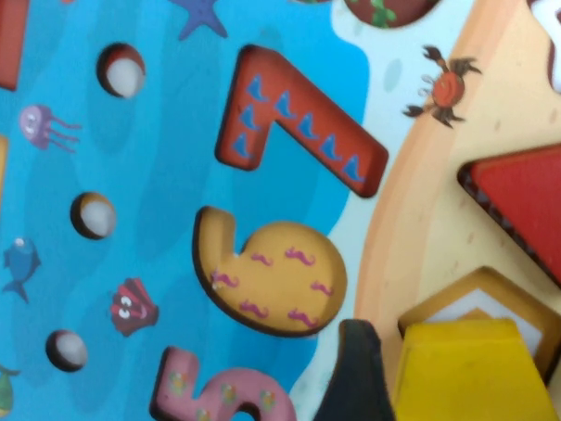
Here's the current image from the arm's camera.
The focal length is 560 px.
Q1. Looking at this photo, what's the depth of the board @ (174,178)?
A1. 5.2 in

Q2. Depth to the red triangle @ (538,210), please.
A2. 4.3 in

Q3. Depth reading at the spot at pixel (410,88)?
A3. 4.6 in

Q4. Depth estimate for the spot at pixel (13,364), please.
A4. 6.0 in

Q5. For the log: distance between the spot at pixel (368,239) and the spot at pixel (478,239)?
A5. 0.9 in

